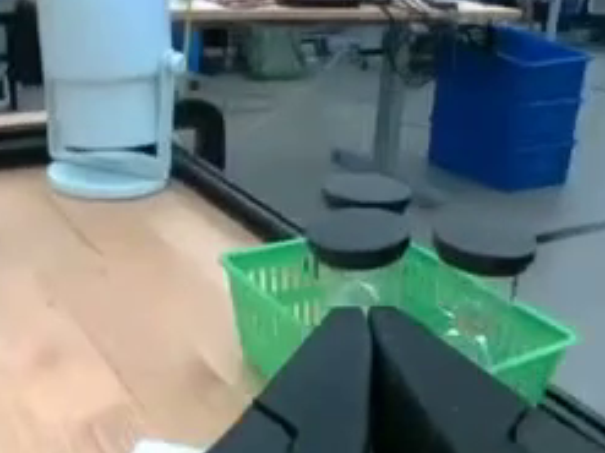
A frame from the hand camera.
Seen from the camera, the spot at pixel (527, 162) lies further off than the spot at pixel (126, 52) by about 244 centimeters.
The direct distance between the spot at pixel (527, 162) and the spot at pixel (383, 20) works out to 88 centimeters.
The 3D distance between the spot at pixel (481, 165) and the spot at pixel (126, 52) comes to 263 centimeters.
